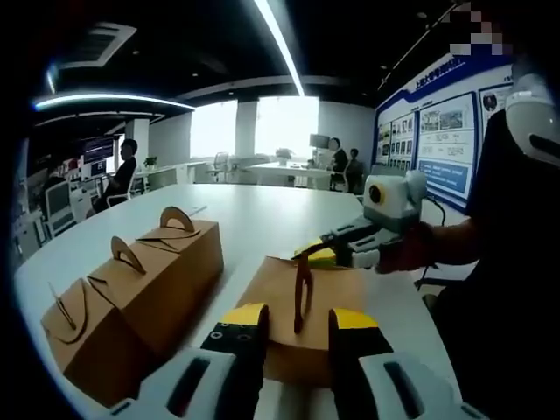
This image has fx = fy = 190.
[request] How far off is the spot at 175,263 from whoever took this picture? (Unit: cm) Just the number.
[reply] 16.3
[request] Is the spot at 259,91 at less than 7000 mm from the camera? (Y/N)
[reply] Y.
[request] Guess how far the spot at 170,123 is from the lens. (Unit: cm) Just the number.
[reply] 397.9
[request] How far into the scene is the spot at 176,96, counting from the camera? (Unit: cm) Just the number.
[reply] 304.7
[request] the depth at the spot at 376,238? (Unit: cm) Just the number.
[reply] 20.5
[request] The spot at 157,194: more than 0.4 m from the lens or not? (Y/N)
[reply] Y.
